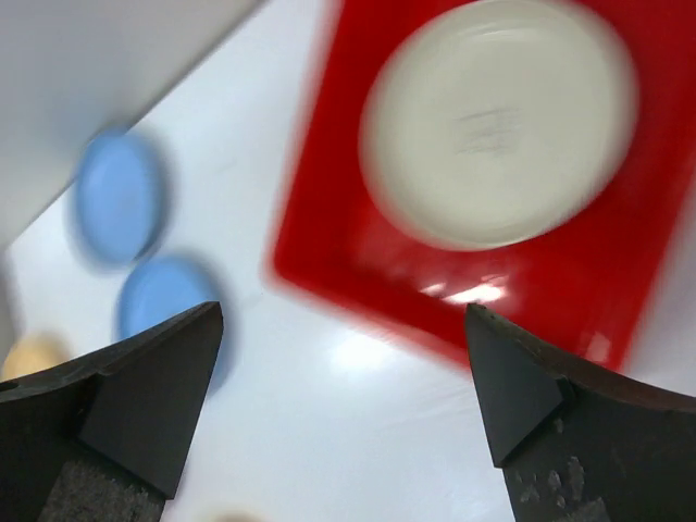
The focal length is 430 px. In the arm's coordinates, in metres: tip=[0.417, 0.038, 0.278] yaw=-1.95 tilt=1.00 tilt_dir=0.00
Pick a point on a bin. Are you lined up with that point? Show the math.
Bin: at (358, 216)
Going straight down, the gripper lands at: (503, 288)
Gap right in the picture ≈ -0.134 m
Gap up in the picture ≈ 0.068 m
Picture right, in the arm's axes = (cos(yaw), sin(yaw)) = (cos(-1.95), sin(-1.95)) = (-0.370, -0.929)
Picture up, in the arm's axes = (-sin(yaw), cos(yaw)) = (0.929, -0.370)
Move = gap right × picture right + gap up × picture up = -0.134 × (-0.370, -0.929) + 0.068 × (0.929, -0.370) = (0.113, 0.099) m
New position = tip + move = (0.417, 0.038) + (0.113, 0.099) = (0.530, 0.137) m
Length of the move = √(0.113² + 0.099²) = 0.150 m
Lined up (within 0.02 m)? 0.150 ≥ 0.02, so no
